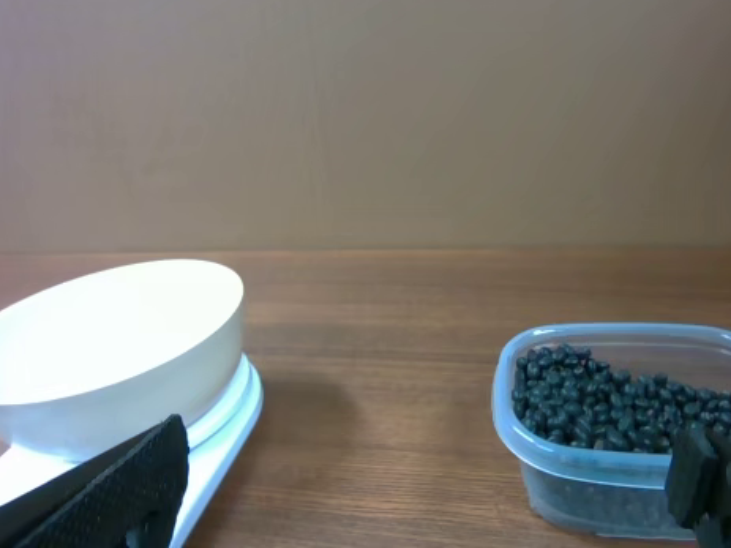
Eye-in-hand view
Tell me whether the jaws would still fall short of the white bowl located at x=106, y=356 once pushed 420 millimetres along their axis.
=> No.
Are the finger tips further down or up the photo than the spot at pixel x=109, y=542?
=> Up.
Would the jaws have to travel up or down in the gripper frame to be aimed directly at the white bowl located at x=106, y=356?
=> down
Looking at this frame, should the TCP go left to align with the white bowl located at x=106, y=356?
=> Yes.
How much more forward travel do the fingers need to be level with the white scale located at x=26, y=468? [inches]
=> 6.4
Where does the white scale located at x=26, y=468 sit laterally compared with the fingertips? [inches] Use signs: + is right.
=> -10.2
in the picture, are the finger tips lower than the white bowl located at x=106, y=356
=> Yes.
